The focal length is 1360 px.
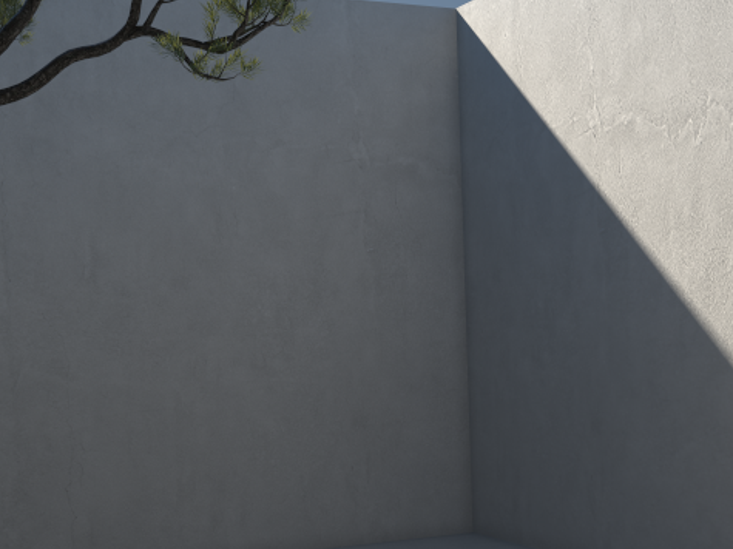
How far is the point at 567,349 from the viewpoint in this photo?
20.6 ft

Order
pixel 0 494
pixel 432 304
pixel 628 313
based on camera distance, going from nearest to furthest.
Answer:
pixel 628 313 → pixel 0 494 → pixel 432 304

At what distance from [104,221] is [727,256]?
2.91 m

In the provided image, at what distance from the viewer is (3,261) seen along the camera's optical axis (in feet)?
20.7

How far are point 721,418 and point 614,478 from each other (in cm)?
82

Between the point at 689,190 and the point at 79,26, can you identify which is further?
the point at 79,26

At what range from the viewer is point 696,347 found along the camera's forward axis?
5353 millimetres

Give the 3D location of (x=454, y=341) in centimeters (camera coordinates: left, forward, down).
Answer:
(-46, 717, 35)

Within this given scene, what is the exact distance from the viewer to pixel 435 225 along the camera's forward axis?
716 cm

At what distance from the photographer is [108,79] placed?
6.54 meters

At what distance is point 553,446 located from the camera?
638 cm

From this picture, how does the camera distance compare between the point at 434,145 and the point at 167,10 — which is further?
the point at 434,145

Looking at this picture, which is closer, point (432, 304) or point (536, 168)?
point (536, 168)

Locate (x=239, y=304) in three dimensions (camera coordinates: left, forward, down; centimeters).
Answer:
(61, 672, 15)

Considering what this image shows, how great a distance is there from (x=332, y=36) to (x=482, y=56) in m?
0.76

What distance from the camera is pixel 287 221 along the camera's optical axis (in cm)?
684

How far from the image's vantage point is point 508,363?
22.2 ft

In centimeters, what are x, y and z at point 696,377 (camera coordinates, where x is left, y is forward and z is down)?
(-132, 535, 41)

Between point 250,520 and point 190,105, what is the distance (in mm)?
2017

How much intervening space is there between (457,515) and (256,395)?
4.20ft

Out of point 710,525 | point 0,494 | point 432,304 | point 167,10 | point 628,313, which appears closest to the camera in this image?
point 710,525

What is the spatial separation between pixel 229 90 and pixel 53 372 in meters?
1.59

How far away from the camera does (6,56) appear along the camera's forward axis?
6371 millimetres
